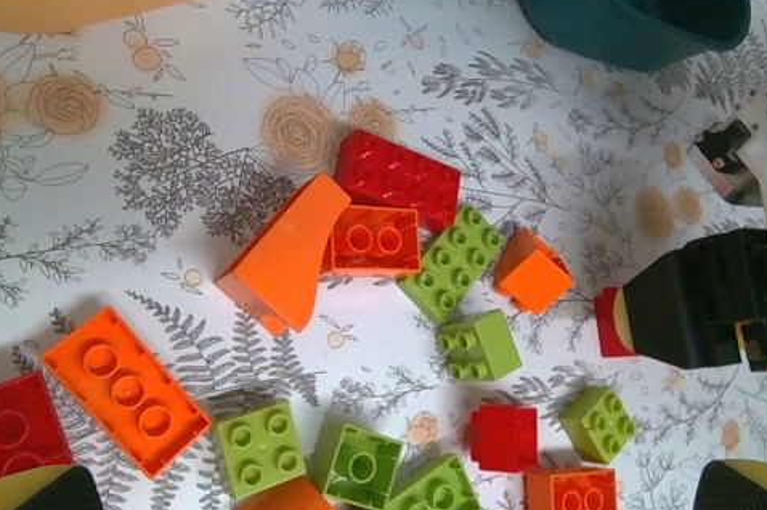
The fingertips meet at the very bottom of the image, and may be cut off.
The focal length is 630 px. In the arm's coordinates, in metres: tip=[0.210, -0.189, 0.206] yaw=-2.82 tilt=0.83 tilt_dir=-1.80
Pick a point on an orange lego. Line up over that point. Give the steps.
Orange lego: pixel (101, 363)
Where the gripper would land: (166, 442)
Gap right in the image ≈ -0.027 m
Gap up in the image ≈ 0.031 m
Image right, in the arm's axes = (cos(yaw), sin(yaw)) = (cos(-2.82), sin(-2.82)) = (-0.949, -0.316)
Image up, in the arm's axes = (-sin(yaw), cos(yaw)) = (0.316, -0.949)
Move = gap right × image right + gap up × image up = -0.027 × (-0.949, -0.316) + 0.031 × (0.316, -0.949) = (0.035, -0.021) m
New position = tip + move = (0.210, -0.189) + (0.035, -0.021) = (0.245, -0.210) m
Length of the move = √(0.035² + (-0.021)²) = 0.041 m
Lined up already (within 0.02 m)? 0.041 ≥ 0.02, so no
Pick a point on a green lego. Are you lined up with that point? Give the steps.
Green lego: pixel (466, 247)
Where the gripper would land: (166, 442)
Gap right in the image ≈ 0.148 m
Gap up in the image ≈ 0.097 m
Image right, in the arm's axes = (cos(yaw), sin(yaw)) = (cos(-2.82), sin(-2.82)) = (-0.949, -0.316)
Image up, in the arm's axes = (-sin(yaw), cos(yaw)) = (0.316, -0.949)
Move = gap right × image right + gap up × image up = 0.148 × (-0.949, -0.316) + 0.097 × (0.316, -0.949) = (-0.110, -0.139) m
New position = tip + move = (0.210, -0.189) + (-0.110, -0.139) = (0.100, -0.328) m
Length of the move = √((-0.110)² + (-0.139)²) = 0.177 m
Lined up (within 0.02 m)? 0.177 ≥ 0.02, so no
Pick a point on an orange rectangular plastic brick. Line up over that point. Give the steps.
Orange rectangular plastic brick: pixel (568, 502)
Where the gripper would land: (166, 442)
Gap right in the image ≈ 0.207 m
Gap up in the image ≈ -0.037 m
Image right, in the arm's axes = (cos(yaw), sin(yaw)) = (cos(-2.82), sin(-2.82)) = (-0.949, -0.316)
Image up, in the arm's axes = (-sin(yaw), cos(yaw)) = (0.316, -0.949)
Move = gap right × image right + gap up × image up = 0.207 × (-0.949, -0.316) + (-0.037) × (0.316, -0.949) = (-0.208, -0.030) m
New position = tip + move = (0.210, -0.189) + (-0.208, -0.030) = (0.002, -0.219) m
Length of the move = √((-0.208)² + (-0.030)²) = 0.210 m
Lined up already (within 0.02 m)? 0.210 ≥ 0.02, so no
